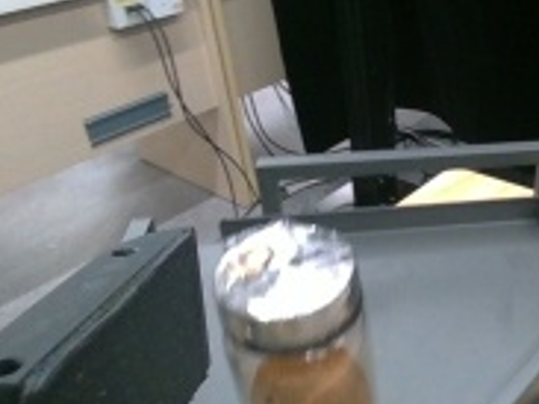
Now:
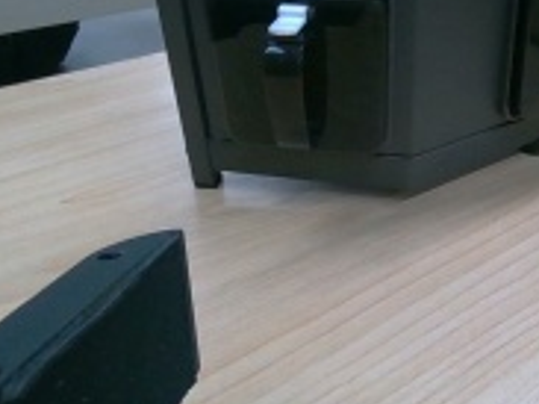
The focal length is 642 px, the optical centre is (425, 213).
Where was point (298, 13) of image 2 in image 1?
out of view
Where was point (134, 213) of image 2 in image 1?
out of view
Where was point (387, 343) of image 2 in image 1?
out of view
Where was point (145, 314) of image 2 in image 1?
on the gripper
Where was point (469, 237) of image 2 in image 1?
out of view
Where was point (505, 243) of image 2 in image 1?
out of view
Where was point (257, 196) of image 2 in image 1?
out of view
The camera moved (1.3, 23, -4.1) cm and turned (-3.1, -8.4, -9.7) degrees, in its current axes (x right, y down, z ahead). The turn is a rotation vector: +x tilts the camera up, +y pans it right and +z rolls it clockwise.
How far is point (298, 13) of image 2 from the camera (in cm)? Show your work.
Match in image 1: out of view, so can't triangulate
Estimated depth: about 31.4 cm
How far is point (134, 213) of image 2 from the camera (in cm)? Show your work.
Match in image 1: out of view, so can't triangulate
Estimated depth: about 38.1 cm
